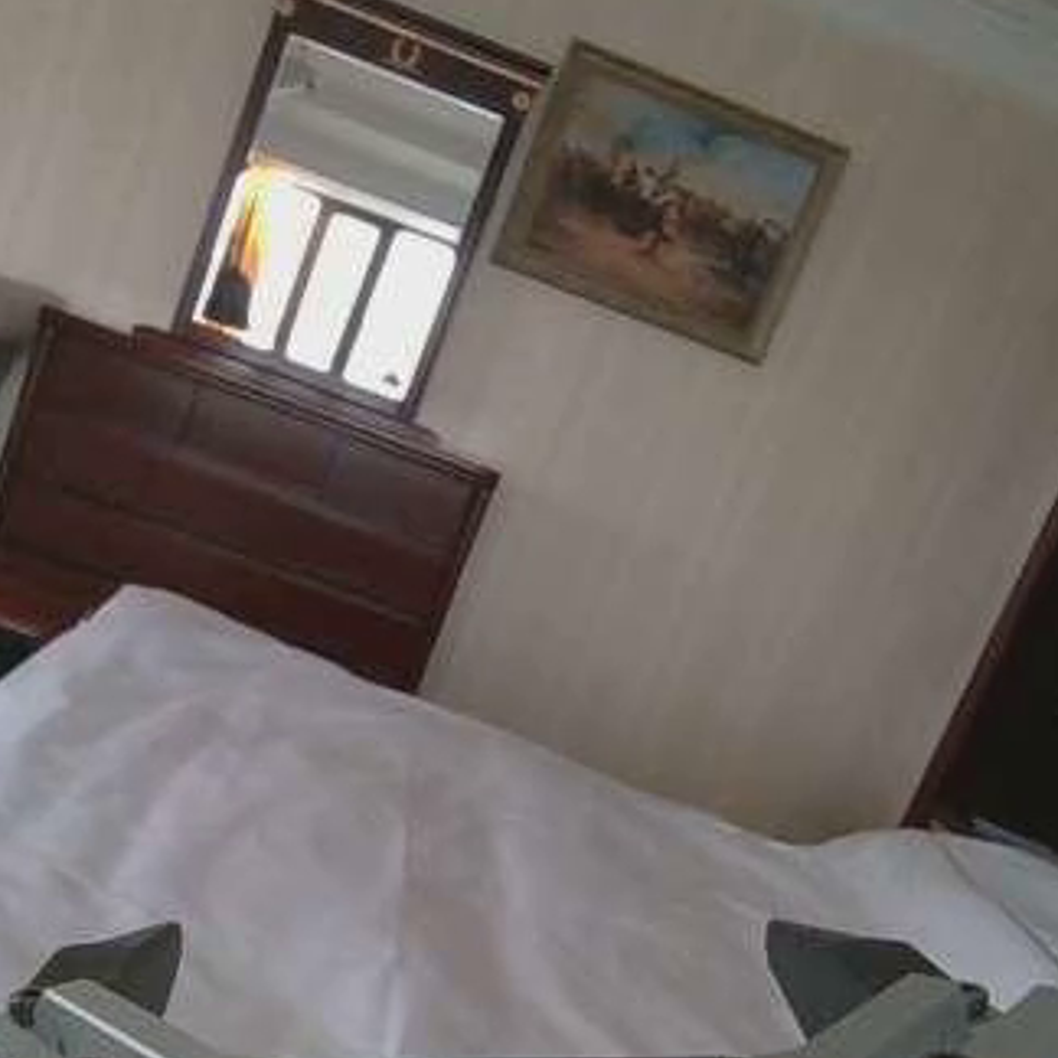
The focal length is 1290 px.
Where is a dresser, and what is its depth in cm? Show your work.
Pixel: (164, 465)
Endpoints: (9, 433), (462, 562)
Size in pixels = sqrt((462 - 9)^2 + (562 - 433)^2) = 471 px
Actual size ≈ 115.3 cm
Depth = focal length * actual size / size in pixels = 1290 * 115.3 / 471 = 315.8 cm
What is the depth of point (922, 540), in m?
3.726
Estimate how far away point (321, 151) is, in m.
3.421
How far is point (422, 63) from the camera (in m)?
3.369
